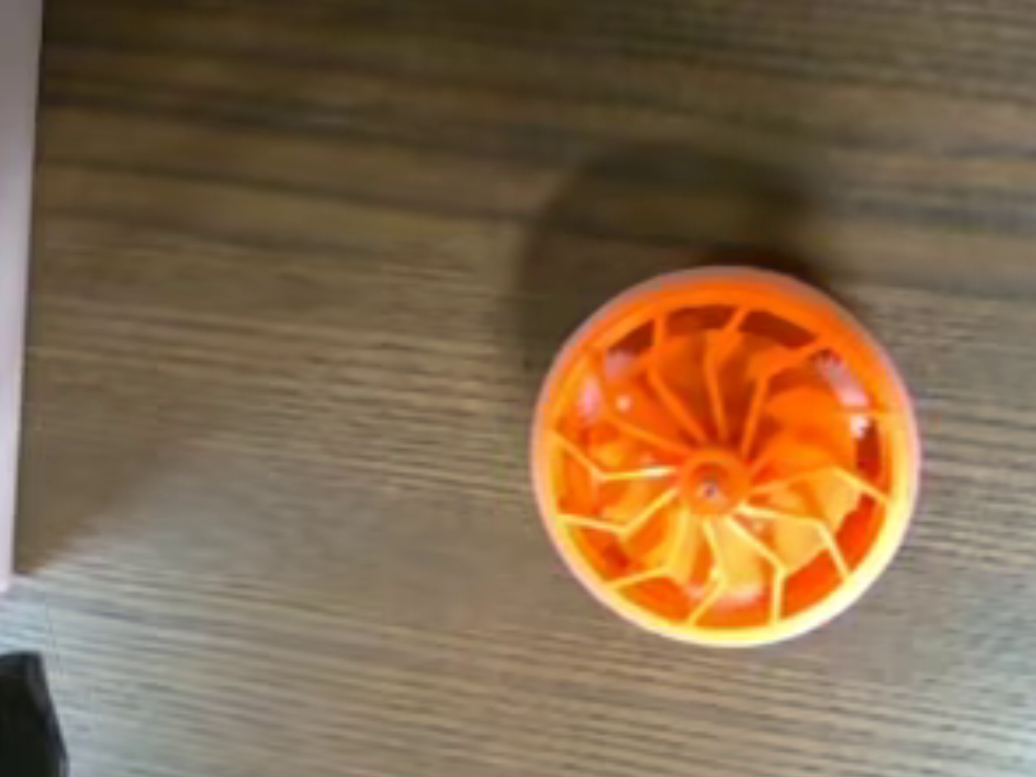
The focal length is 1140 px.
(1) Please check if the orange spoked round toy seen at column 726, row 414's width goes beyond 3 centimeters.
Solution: yes
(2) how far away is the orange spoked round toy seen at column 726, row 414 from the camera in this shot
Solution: ~0.15 meters
